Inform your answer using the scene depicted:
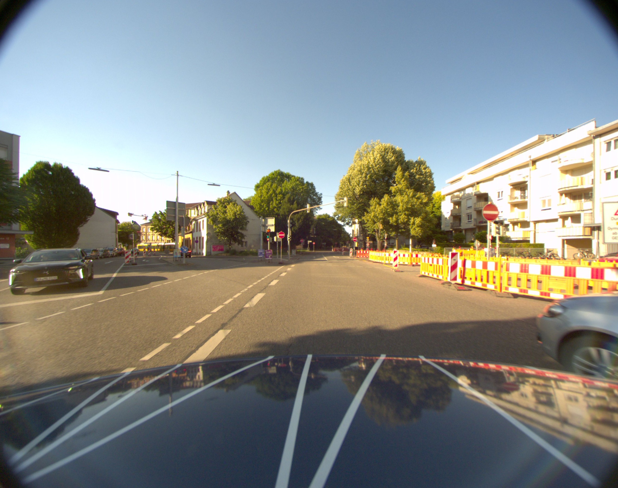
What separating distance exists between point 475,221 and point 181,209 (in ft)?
148

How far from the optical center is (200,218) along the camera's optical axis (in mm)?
40493

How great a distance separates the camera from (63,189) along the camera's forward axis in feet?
121

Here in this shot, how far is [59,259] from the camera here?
10.3 meters

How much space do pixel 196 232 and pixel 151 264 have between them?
2555 cm

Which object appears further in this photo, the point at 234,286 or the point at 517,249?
the point at 517,249

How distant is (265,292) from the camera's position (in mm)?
7779

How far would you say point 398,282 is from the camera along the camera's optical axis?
9553 millimetres

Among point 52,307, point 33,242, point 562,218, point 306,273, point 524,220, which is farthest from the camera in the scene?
point 33,242

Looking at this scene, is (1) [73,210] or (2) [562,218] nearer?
(2) [562,218]

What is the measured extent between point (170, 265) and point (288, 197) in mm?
30358

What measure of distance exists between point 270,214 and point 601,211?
43684mm

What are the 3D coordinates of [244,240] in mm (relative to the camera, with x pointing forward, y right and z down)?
(41571, -12531, -1178)

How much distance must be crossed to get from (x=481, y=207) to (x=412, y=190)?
1690cm

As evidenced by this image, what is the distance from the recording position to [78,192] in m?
38.4

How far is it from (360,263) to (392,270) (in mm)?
6262

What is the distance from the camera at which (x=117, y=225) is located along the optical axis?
54.7 meters

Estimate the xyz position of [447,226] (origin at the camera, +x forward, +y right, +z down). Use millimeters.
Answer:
(46182, 29175, -4131)

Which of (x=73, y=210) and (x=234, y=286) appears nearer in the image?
(x=234, y=286)

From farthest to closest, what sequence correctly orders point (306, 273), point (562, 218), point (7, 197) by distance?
point (562, 218) > point (7, 197) > point (306, 273)

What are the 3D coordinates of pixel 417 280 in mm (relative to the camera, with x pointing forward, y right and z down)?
(10115, 5011, 1604)

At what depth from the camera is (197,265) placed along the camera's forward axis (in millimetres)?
18428

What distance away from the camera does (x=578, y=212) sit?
22.6 metres
